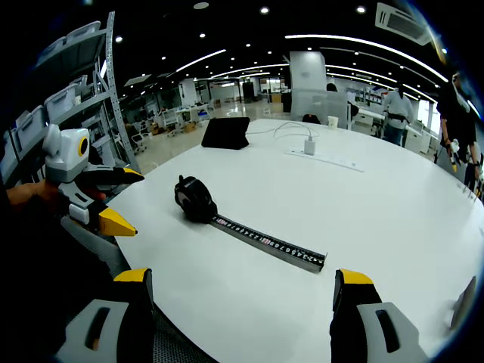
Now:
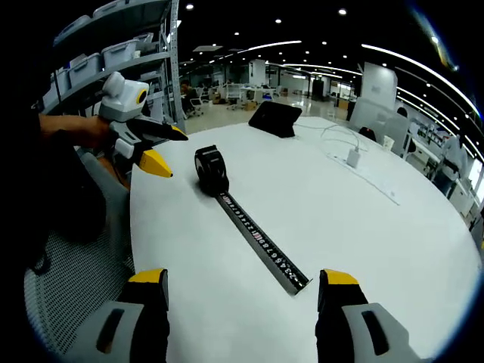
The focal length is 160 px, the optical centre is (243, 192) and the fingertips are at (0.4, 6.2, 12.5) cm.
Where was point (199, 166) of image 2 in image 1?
[183, 199]
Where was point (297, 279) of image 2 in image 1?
[316, 259]
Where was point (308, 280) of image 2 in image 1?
[324, 256]
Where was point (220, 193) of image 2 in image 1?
[212, 218]
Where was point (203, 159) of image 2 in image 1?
[187, 191]
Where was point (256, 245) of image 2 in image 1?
[268, 248]
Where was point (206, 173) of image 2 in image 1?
[194, 203]
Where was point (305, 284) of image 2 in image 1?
[323, 260]
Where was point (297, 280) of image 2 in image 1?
[316, 259]
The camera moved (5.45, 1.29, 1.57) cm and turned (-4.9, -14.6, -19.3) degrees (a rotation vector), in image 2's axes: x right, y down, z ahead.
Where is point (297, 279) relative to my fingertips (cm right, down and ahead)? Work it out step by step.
Match in image 1: (316, 259)
Lens distortion: large, but it mostly cancels out here
With the camera's turn undone = (316, 259) rotated by (4.9, 14.6, 19.3) degrees = (339, 281)
Shift in x = 339 - 297 = 42 px
Pixels from centre = 339 - 243 = 96 px
Depth = (focal length * move right - pixels from centre * move ahead) / shift = (160 * 5.45 - 96 * 1.57) / 42 = (872 - 150.72) / 42 = 721.28 / 42 = 17.2 cm
Right of the camera: about 6.8 cm
Down from the camera: about 11.0 cm
Offset = (right, down, depth) - fingertips = (6.8, 11.0, 17.2) - (0.4, 6.2, 12.5) = (6.4, 4.8, 4.7) cm
Between the fingers? no
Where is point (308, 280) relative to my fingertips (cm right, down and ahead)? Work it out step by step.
Match in image 1: (324, 256)
Lens distortion: large, but it mostly cancels out here
With the camera's turn undone = (324, 256) rotated by (4.9, 14.6, 19.3) degrees = (349, 282)
Shift in x = 349 - 308 = 41 px
Pixels from centre = 349 - 243 = 106 px
Depth = (focal length * move right - pixels from centre * move ahead) / shift = (160 * 5.45 - 106 * 1.57) / 41 = (872 - 166.42) / 41 = 705.58 / 41 = 17.2 cm
Right of the camera: about 8.3 cm
Down from the camera: about 11.4 cm
Offset = (right, down, depth) - fingertips = (8.3, 11.4, 17.2) - (0.4, 6.2, 12.5) = (7.9, 5.2, 4.7) cm
Between the fingers? no
